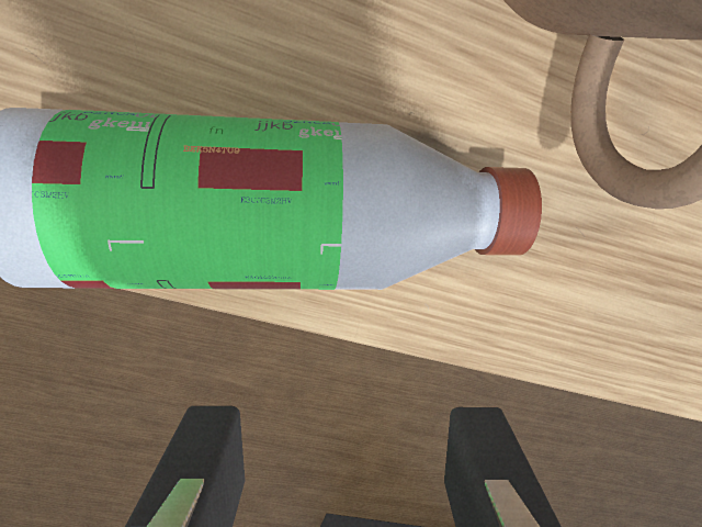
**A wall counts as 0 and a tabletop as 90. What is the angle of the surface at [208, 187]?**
~62 deg.

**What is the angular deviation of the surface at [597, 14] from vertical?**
~0 deg.

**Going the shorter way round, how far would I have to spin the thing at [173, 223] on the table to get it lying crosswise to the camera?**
~4 deg.

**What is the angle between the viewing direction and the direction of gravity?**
~27 deg.

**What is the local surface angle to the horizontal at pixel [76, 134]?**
~60 deg.

